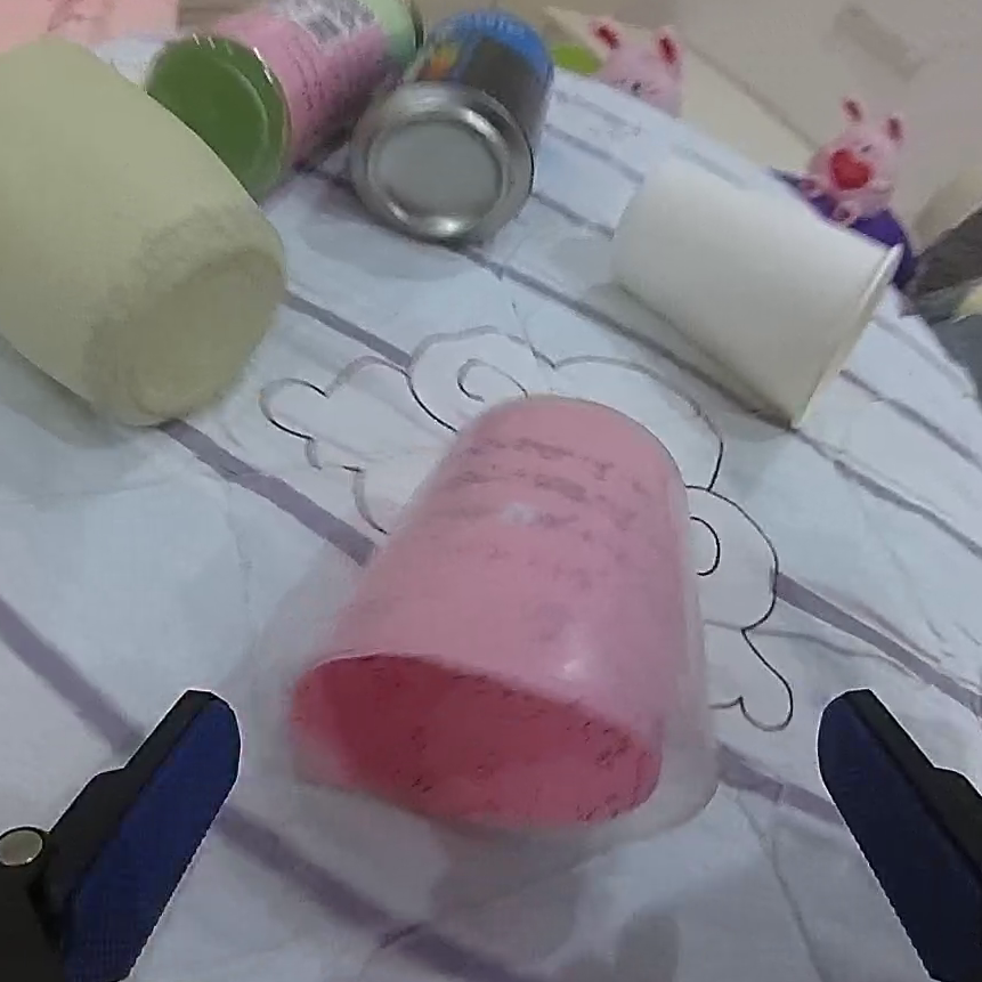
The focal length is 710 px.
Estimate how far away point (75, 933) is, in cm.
5.4
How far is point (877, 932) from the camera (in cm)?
13.2
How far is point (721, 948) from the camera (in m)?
0.12
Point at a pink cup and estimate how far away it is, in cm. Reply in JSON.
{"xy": [511, 668], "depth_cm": 8.9}
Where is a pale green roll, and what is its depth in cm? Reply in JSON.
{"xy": [92, 230], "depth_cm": 12.2}
